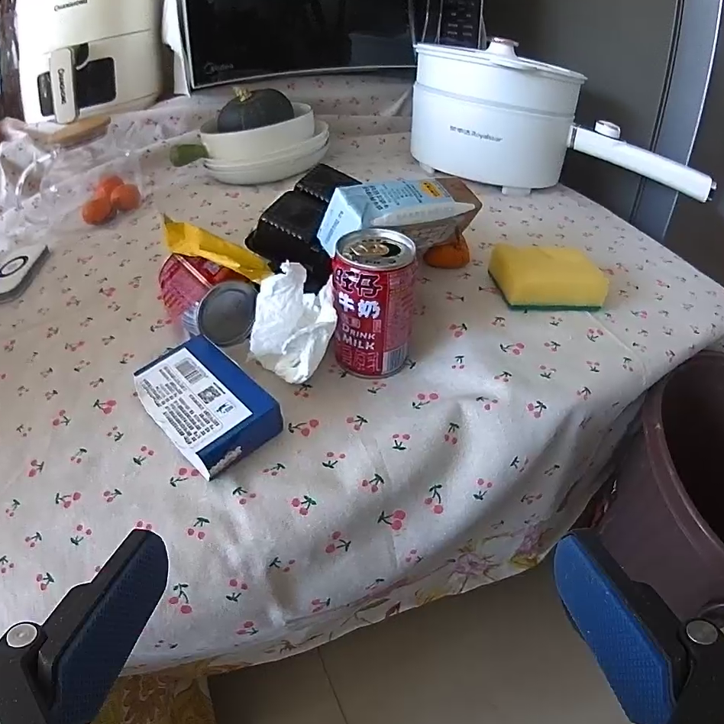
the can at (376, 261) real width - 1.8 in
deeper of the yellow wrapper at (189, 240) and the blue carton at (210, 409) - the yellow wrapper
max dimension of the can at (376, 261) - 3.7 in
